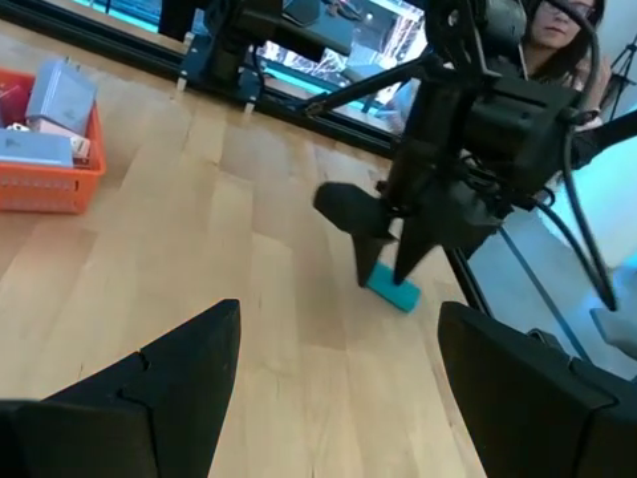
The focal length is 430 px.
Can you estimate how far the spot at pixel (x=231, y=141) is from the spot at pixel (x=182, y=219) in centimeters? 20.0
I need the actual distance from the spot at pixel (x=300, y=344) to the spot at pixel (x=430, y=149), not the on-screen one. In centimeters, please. 20.9
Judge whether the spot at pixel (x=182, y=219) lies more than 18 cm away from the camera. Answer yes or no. Yes
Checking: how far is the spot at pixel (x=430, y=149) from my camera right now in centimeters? 39.0
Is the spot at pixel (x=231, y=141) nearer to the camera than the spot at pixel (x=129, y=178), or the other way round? spot at pixel (x=129, y=178)
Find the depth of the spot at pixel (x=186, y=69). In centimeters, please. 64.3
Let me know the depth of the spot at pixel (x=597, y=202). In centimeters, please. 323.0
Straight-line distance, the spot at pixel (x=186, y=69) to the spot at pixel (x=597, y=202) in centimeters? 342.7
